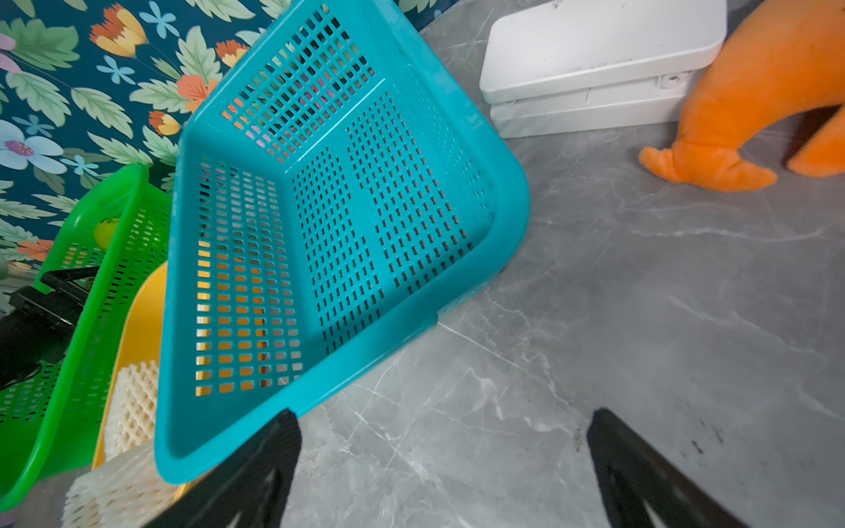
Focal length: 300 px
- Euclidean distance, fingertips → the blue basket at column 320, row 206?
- 30.3 centimetres
